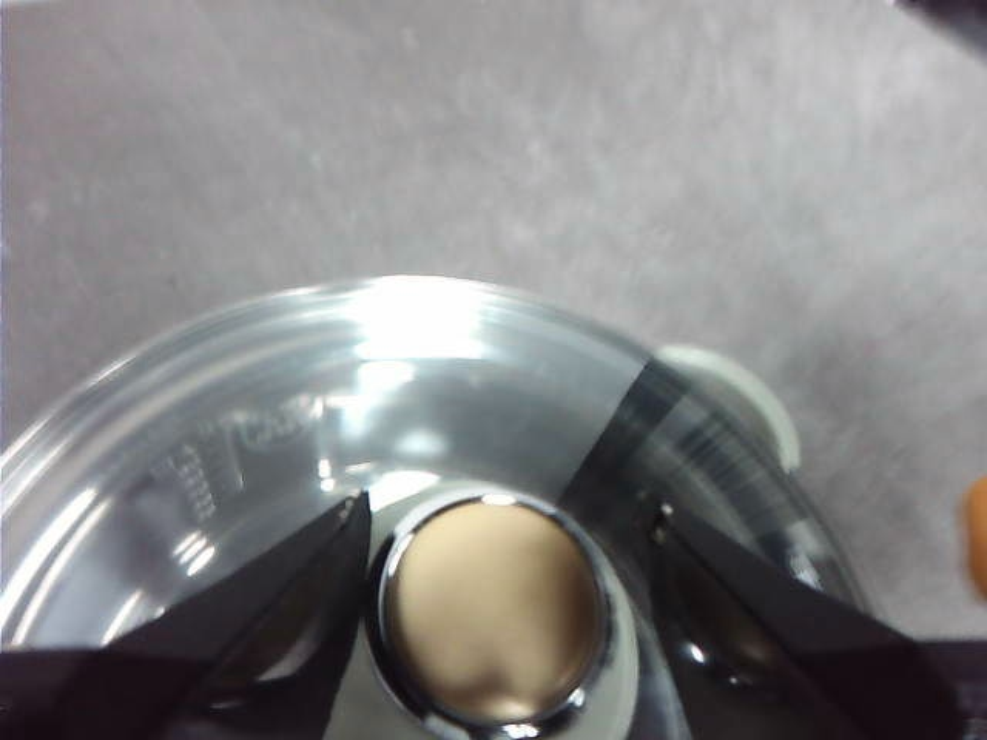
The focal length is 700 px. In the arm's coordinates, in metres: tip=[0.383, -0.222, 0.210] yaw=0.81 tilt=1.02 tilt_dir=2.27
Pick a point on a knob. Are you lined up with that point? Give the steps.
Knob: at (491, 609)
Where the gripper would land if it went straight down: (503, 517)
Gap right in the image ≈ -0.002 m
Gap up in the image ≈ -0.018 m
Image right, in the arm's axes = (cos(yaw), sin(yaw)) = (cos(0.81), sin(0.81)) = (0.689, 0.724)
Image up, in the arm's axes = (-sin(yaw), cos(yaw)) = (-0.724, 0.689)
Move = gap right × image right + gap up × image up = -0.002 × (0.689, 0.724) + (-0.018) × (-0.724, 0.689) = (0.012, -0.014) m
Target = tip + move = (0.383, -0.222) + (0.012, -0.014) = (0.395, -0.236) m
Distance to move = √(0.012² + (-0.014)²) = 0.018 m
Lined up (within 0.02 m)? 0.018 < 0.02, so yes
